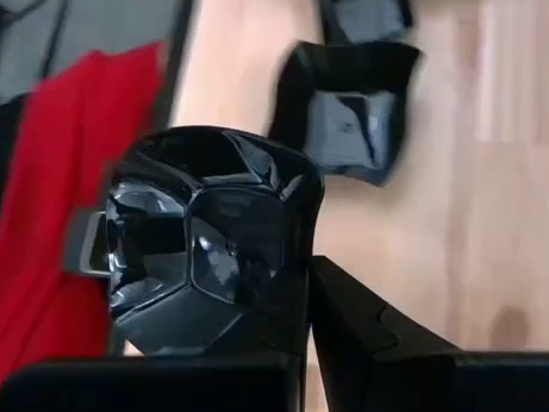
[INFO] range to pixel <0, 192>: 0.54 meters
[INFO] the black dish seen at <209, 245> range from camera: 0.12 meters
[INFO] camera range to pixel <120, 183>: 0.12 meters
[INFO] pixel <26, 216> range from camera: 0.52 meters
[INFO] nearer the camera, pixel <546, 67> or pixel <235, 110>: pixel <546, 67>
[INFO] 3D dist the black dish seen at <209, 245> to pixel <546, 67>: 0.22 meters
